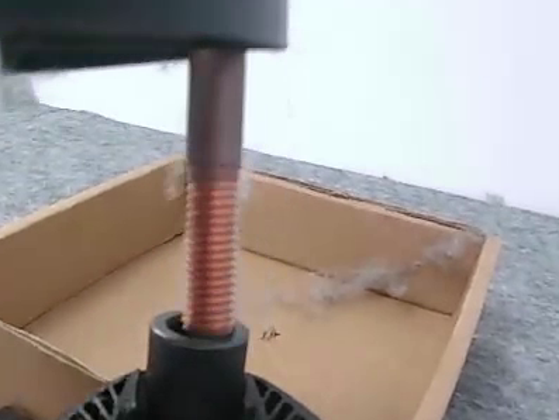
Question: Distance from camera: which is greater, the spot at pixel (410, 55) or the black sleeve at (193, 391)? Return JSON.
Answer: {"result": "spot at pixel (410, 55)"}

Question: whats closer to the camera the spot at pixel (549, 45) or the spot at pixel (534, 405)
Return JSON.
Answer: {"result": "spot at pixel (534, 405)"}

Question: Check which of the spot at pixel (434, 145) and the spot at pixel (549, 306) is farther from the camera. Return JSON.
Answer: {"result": "spot at pixel (434, 145)"}

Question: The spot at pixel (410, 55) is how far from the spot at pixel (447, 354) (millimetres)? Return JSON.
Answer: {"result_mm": 275}

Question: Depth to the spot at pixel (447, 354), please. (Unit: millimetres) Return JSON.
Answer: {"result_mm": 194}

